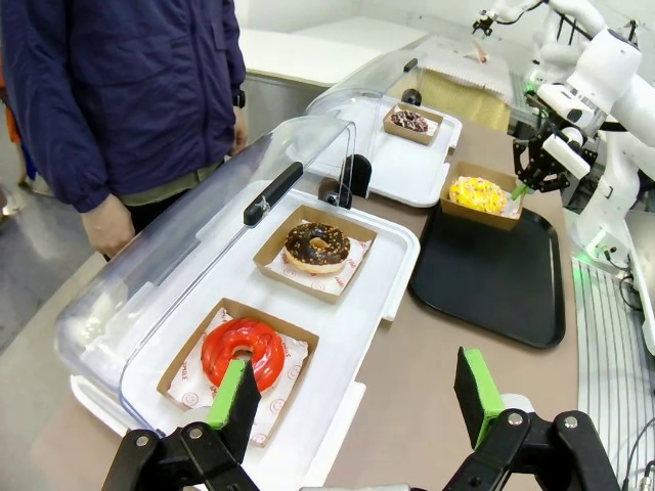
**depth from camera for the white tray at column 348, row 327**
That's 46.4 centimetres.

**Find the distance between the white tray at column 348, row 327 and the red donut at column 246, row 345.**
They're about 13.5 centimetres apart.

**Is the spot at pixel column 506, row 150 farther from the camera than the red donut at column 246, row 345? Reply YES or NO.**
YES

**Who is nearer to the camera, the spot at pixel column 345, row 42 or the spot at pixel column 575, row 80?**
The spot at pixel column 575, row 80, I think.

